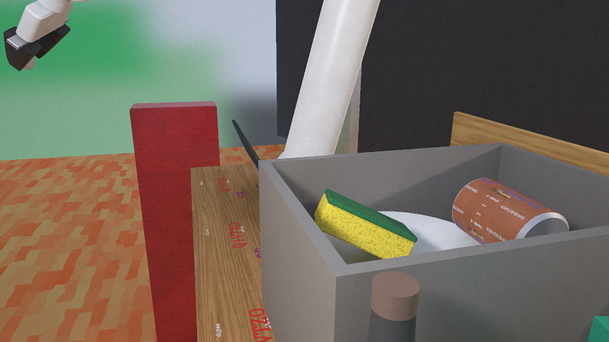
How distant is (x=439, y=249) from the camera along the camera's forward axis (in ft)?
1.756

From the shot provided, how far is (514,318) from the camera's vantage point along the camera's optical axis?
360 mm

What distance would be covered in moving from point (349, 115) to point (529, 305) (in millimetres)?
1990

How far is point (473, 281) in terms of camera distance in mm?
333

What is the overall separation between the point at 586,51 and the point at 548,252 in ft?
8.512

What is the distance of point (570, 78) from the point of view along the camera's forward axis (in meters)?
2.486

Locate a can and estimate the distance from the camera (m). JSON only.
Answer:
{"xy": [502, 214], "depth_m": 0.455}

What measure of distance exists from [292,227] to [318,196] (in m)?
0.191

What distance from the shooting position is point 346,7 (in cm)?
60.7

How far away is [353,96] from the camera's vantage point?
7.412 feet

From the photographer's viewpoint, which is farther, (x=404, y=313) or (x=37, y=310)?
(x=37, y=310)

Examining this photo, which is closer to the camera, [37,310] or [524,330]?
[524,330]

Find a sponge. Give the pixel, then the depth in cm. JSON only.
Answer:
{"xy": [363, 226], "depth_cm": 46.1}

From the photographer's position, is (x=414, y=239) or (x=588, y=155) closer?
(x=414, y=239)

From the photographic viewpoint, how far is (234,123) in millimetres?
1054

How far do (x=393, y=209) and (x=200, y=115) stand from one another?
38.15 inches

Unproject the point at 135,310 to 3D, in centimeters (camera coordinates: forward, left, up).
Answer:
(197.9, 79.7, -65.9)

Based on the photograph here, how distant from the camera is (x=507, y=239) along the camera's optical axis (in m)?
0.440

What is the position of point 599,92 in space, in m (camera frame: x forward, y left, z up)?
(2.376, -1.670, 0.445)
